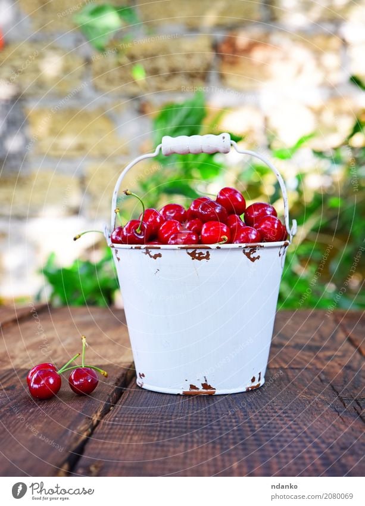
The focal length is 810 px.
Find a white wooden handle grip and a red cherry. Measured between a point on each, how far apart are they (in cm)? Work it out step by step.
White wooden handle grip: pixel (196, 144), depth ≈ 58.9 cm
Red cherry: pixel (44, 384), depth ≈ 55.8 cm
Difference in the image plane ≈ 19.9 cm
Depth difference = 58.9 − 55.8 = 3.1 cm
Straight-line distance = √(difference in the image plane² + depth difference²) = √(19.9² + 3.1²) = 20.1 cm
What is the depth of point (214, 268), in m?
0.56
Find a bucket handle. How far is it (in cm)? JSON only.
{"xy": [196, 149], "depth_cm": 59.1}
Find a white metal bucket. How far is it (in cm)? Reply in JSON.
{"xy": [200, 301], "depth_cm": 56.3}
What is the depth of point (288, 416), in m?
0.52
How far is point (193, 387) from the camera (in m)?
0.58
